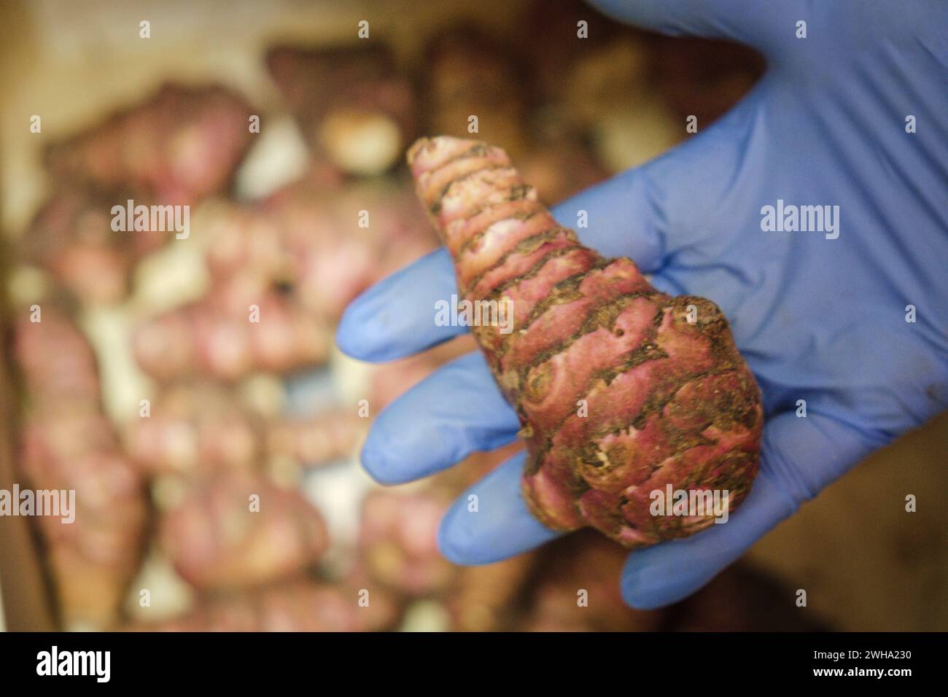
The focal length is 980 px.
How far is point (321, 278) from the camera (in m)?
0.304
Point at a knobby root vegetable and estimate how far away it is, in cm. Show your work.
Position in the image: (593, 359)
Edge pixels: (429, 139), (713, 520)
Span in the image = sqrt((713 - 429)^2 + (520 - 139)^2) = 475 px
Physical span ≈ 11.0 cm
Distance from the camera = focal length * physical span / span in the image = 980 * 11.0 / 475 = 22.7 cm
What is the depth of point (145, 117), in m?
0.317
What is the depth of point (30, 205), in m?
0.320
